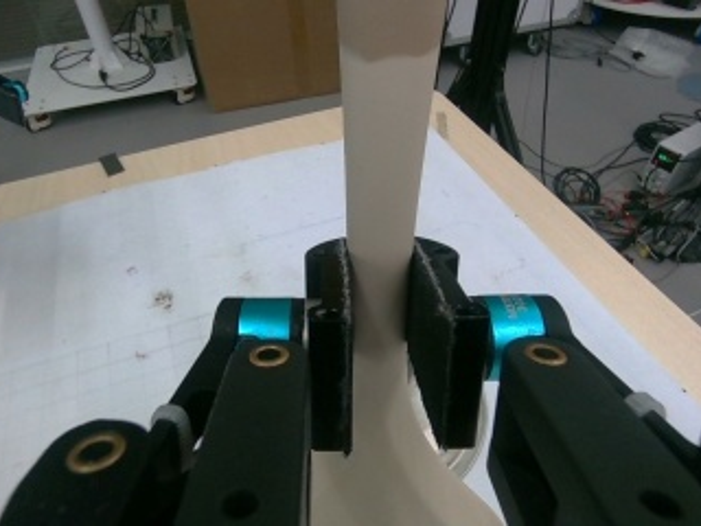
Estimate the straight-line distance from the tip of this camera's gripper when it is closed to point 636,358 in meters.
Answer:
0.316

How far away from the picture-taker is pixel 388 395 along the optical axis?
10.1 cm

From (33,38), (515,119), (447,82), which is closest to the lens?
(515,119)

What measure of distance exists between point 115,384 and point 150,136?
165.3 centimetres

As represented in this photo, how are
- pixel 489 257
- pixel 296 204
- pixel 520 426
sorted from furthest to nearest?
pixel 296 204
pixel 489 257
pixel 520 426

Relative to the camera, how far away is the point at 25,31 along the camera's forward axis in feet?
7.374

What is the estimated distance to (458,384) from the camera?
0.078 meters

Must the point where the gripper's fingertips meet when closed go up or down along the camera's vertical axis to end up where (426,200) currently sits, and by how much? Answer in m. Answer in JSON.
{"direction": "up", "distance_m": 0.071}

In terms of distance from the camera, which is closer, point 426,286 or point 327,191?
point 426,286

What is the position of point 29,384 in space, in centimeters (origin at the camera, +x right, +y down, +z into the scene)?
(-24.1, 9.1, 34.3)

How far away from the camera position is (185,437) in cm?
6.4

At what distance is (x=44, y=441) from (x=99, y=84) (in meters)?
1.973

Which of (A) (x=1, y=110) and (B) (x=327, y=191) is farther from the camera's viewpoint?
(B) (x=327, y=191)

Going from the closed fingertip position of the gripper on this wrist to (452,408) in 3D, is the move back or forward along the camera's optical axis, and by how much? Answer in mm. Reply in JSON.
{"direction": "back", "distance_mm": 33}

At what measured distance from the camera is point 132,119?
73.28 inches

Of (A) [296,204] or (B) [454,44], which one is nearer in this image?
(A) [296,204]

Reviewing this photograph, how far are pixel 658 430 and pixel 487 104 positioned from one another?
4.547 feet

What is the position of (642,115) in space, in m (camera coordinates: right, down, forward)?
(1.100, -0.558, 1.835)

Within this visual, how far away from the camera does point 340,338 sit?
0.076 metres

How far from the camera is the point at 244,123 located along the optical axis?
1840 millimetres

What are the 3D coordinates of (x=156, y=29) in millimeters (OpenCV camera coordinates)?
(-828, -997, 1981)

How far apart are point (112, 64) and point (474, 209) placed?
202.5 cm

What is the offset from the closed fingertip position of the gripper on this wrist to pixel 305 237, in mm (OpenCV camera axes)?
(-46, -32, 335)

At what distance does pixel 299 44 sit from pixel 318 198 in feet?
5.134

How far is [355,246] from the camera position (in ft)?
0.311

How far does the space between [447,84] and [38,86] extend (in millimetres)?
1713

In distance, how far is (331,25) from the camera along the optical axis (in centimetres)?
181.9
